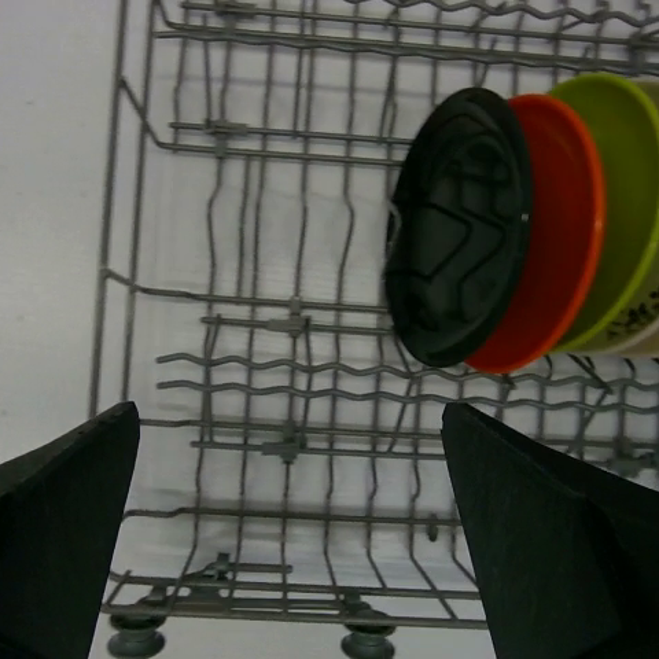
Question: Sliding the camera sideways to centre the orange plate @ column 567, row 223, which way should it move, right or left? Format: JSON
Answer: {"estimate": "right"}

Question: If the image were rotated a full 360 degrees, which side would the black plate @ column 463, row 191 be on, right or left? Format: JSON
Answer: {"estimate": "right"}

